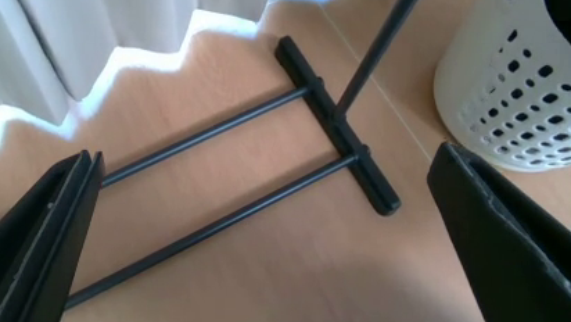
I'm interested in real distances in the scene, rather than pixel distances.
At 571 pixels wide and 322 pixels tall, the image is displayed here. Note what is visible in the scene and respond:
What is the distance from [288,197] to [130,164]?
294 millimetres

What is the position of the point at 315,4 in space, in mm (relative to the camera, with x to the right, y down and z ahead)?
(61, -345, 1033)

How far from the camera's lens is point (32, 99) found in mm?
728

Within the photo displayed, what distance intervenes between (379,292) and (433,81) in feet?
1.516

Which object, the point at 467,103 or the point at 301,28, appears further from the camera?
the point at 301,28

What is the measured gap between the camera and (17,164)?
30.69 inches

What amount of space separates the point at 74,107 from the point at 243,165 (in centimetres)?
34.5

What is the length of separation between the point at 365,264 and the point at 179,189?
1.173 ft

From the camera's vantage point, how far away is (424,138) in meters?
0.940

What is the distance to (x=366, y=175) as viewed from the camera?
85.7 centimetres

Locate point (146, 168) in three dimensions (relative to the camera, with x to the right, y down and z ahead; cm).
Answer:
(-25.9, 1.3, 81.8)

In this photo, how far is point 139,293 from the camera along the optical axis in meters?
0.730

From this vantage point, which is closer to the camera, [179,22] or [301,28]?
[179,22]

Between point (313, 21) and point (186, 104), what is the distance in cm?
34.3

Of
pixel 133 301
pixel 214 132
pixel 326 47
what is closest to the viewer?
pixel 133 301

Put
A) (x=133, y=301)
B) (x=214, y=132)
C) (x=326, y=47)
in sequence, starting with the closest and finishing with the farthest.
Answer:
(x=133, y=301), (x=214, y=132), (x=326, y=47)

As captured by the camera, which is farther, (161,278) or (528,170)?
(528,170)

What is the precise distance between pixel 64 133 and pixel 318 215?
1.636 feet

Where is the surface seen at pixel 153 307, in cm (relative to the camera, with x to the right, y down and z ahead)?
(-22.1, 24.2, 72.5)

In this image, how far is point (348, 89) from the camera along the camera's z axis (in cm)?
79.1

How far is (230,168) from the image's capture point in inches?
33.29

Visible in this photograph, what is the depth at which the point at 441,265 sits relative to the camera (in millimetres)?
839

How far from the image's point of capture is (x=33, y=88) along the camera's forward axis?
69.6cm
